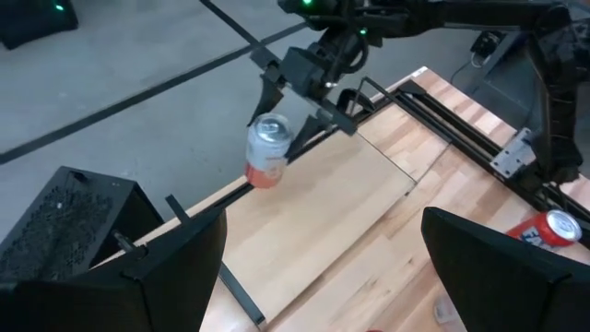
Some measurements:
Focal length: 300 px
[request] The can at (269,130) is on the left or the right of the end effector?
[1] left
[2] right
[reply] 1
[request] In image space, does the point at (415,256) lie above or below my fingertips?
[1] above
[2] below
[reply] 2
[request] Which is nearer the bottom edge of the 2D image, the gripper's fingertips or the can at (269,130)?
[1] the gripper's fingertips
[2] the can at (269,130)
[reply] 1
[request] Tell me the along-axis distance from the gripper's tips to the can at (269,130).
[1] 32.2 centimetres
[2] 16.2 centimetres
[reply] 1
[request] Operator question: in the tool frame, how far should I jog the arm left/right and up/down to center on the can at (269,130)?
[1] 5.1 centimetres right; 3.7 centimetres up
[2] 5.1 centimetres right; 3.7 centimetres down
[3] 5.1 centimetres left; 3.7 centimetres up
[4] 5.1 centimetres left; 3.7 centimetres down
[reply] 4
